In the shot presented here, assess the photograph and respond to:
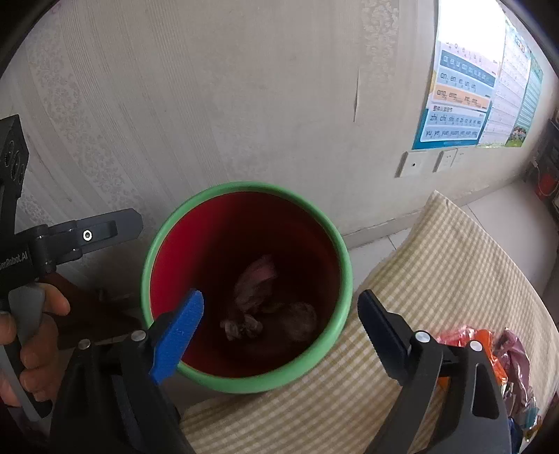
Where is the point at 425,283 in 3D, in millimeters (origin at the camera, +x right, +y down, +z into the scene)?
(171, 56, 206)

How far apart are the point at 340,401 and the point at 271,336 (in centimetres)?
21.6

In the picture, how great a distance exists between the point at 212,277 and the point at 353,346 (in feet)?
0.898

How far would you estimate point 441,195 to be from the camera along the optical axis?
27.7cm

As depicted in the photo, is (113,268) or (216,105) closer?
(216,105)

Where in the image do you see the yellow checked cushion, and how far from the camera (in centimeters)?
(436, 280), 20.5 centimeters

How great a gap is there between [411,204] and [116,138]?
0.837m

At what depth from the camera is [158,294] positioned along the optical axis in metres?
0.235

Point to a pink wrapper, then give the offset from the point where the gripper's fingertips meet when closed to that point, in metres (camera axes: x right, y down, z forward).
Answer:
[256,280], offset (-0.038, 0.036, 0.213)

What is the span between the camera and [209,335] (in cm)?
34.4

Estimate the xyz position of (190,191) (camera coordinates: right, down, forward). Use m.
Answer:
(-0.173, -0.086, 0.385)

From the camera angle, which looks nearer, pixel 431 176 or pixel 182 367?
pixel 182 367

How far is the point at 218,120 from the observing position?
29.2 cm

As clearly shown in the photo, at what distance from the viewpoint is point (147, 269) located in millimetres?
224

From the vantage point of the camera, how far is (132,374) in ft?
0.157

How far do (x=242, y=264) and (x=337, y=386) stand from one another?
0.936 feet

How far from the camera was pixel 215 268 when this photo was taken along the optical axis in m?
0.368

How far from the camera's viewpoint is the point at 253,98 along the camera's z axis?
0.277 metres

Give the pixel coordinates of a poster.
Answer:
(460, 105)

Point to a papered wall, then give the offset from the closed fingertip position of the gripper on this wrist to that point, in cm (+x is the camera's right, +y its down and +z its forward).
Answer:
(210, 87), offset (-10.0, -24.9, 11.4)

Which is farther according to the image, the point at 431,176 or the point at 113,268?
the point at 431,176
